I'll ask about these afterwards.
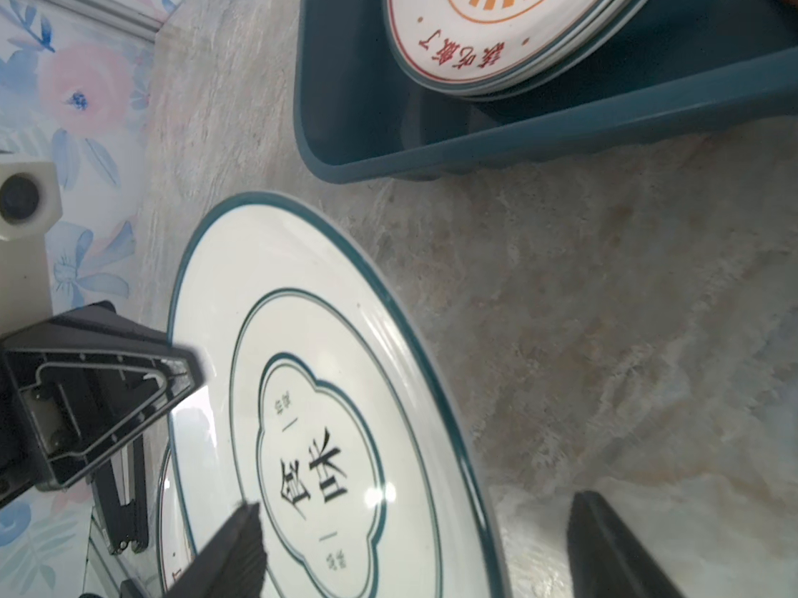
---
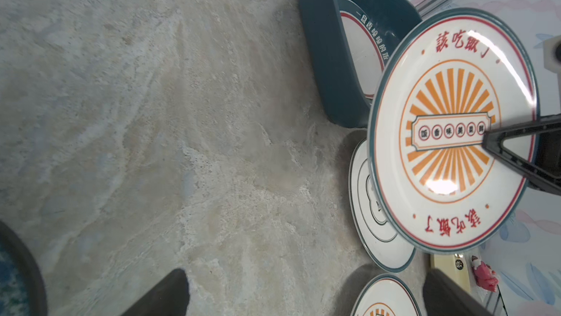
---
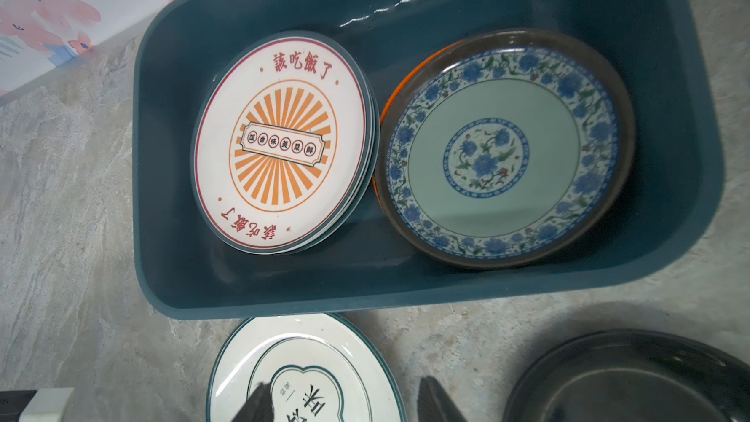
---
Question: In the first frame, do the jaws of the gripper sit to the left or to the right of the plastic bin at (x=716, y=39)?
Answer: Left.

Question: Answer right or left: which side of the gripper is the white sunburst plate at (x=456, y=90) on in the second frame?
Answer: Right.

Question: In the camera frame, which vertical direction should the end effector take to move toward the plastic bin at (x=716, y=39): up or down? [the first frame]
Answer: Up.

